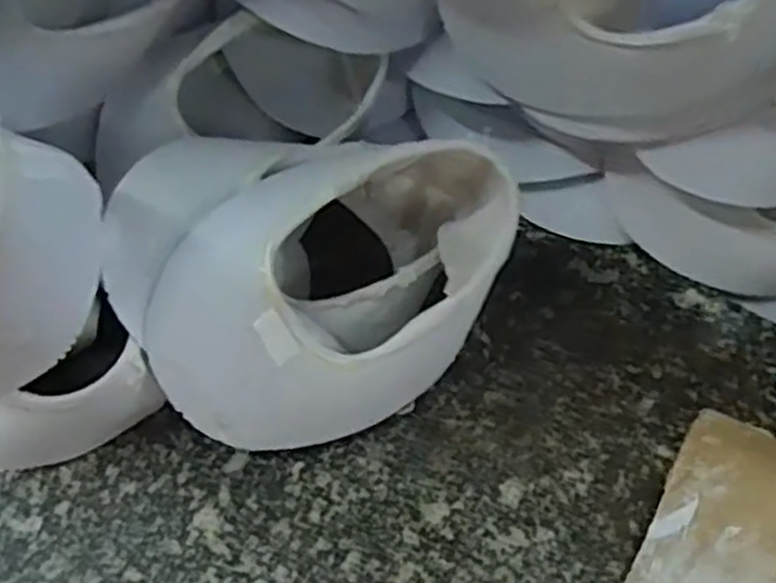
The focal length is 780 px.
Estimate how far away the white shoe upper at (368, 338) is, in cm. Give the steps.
Endpoints: (152, 373), (518, 207)
Actual size ≈ 18.0 cm
Apparent size = sqrt((518 - 152)^2 + (373 - 207)^2) = 402 px
Distance = focal length * actual size / apparent size = 780 * 18.0 / 402 = 34.9 cm
